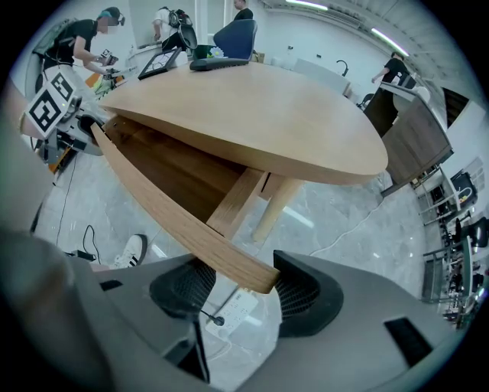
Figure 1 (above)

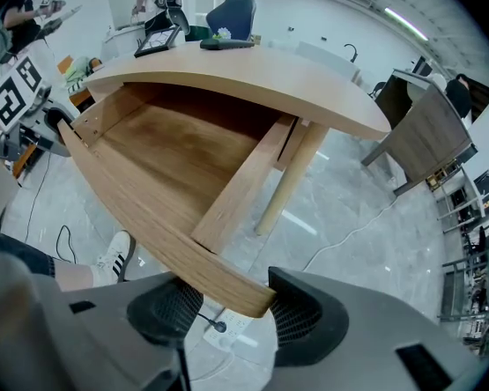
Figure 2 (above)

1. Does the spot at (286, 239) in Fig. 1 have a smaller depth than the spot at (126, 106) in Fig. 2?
nope
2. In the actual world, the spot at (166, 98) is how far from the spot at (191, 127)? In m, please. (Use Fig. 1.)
about 0.080 m
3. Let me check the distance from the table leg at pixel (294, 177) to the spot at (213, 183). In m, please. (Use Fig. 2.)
about 0.154 m
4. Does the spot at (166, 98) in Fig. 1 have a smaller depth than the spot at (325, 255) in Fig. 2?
yep
